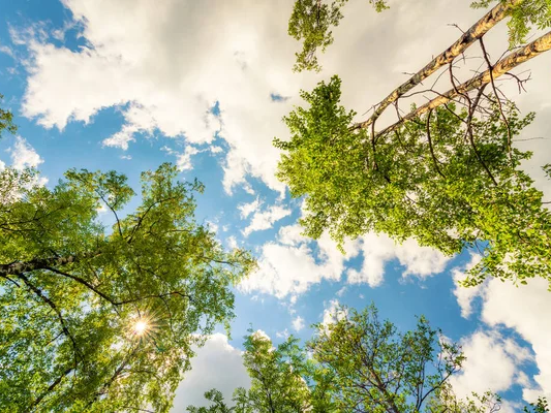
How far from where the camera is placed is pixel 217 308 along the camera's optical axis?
9371mm

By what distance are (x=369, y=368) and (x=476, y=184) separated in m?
9.96

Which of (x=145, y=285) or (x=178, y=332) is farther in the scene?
(x=178, y=332)

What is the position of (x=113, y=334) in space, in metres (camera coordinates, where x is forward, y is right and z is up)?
(7.54, -5.83, -4.56)

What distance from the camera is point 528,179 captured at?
449 centimetres

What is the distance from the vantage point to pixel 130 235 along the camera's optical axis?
8.72 metres

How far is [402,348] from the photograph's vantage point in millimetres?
10713

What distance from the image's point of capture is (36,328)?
7.58 meters

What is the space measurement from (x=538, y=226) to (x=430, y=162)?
5044 mm

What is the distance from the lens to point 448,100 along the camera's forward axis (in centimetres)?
510

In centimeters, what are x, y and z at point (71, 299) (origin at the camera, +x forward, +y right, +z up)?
(811, -790, -361)

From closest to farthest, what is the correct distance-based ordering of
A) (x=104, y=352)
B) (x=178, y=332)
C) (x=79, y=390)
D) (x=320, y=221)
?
(x=79, y=390), (x=104, y=352), (x=178, y=332), (x=320, y=221)

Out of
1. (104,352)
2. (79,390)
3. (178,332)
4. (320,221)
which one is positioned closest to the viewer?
(79,390)

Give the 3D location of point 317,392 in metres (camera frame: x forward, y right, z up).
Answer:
(11.55, 2.23, -9.94)

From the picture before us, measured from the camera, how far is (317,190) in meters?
11.0

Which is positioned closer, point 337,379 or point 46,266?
point 46,266

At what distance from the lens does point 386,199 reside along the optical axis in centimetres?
848

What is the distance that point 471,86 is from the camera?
482 centimetres

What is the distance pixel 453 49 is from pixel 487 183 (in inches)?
140

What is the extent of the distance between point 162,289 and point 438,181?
35.4ft

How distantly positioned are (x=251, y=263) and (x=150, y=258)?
191 inches

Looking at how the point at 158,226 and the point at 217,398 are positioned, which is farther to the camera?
the point at 217,398

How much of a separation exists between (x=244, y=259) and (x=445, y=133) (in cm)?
1012
